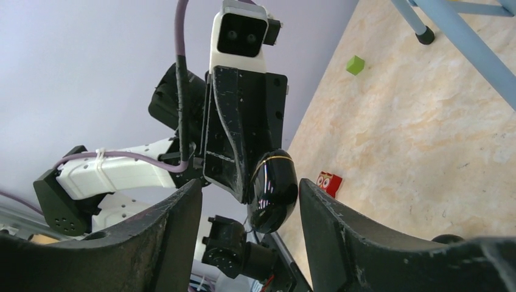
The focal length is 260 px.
**Is the red owl block at (328,180) beyond where the jaws end up after a 0.4 metres advance along their pointing direction?**
no

**How much do the fingers need to go left or right to get in line with the red owl block at (328,180) in metres? Count right as positive.**
0.124

